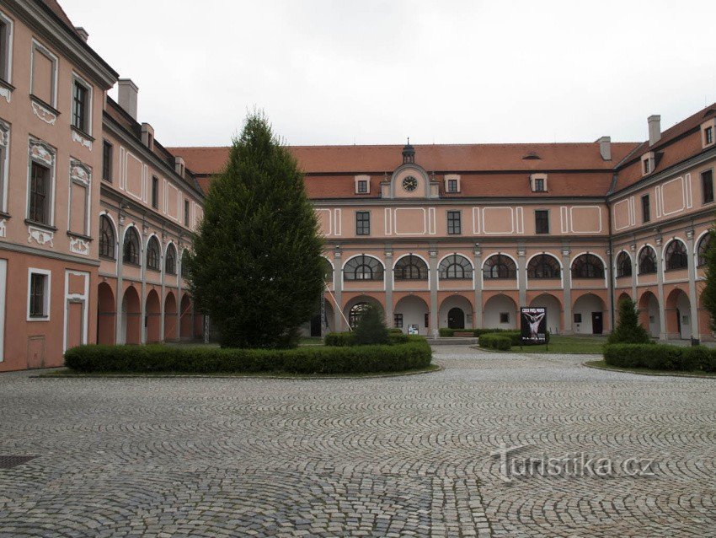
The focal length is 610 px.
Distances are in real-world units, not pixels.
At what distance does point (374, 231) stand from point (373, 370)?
3117 centimetres

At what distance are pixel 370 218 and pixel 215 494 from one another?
42.9 metres

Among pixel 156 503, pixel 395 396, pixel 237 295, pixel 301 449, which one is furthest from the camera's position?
pixel 237 295

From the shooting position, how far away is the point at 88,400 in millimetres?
11828

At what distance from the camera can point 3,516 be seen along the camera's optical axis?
5074mm

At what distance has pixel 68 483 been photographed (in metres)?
6.04

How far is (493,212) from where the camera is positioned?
47781 millimetres

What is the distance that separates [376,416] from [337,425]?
0.99 metres

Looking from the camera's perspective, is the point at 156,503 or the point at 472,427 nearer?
the point at 156,503

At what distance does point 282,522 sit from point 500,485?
7.73 feet

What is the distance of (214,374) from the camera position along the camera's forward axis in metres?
16.7

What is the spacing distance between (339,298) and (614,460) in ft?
135

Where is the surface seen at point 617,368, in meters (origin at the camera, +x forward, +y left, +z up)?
(19.55, -8.34, -3.18)

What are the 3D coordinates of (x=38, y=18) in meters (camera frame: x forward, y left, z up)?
(18.55, 9.73, 7.63)

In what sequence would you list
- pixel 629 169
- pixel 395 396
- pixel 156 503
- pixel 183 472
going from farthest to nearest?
pixel 629 169, pixel 395 396, pixel 183 472, pixel 156 503

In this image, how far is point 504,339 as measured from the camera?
2998 cm

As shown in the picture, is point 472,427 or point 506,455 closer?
point 506,455

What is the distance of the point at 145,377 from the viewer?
1619cm

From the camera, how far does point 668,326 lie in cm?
3903

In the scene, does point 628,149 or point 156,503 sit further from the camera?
point 628,149

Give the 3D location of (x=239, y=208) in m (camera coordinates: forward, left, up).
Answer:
(20.56, 3.99, 2.03)

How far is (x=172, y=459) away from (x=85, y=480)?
43.0 inches

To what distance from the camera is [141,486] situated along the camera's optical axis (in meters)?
5.95
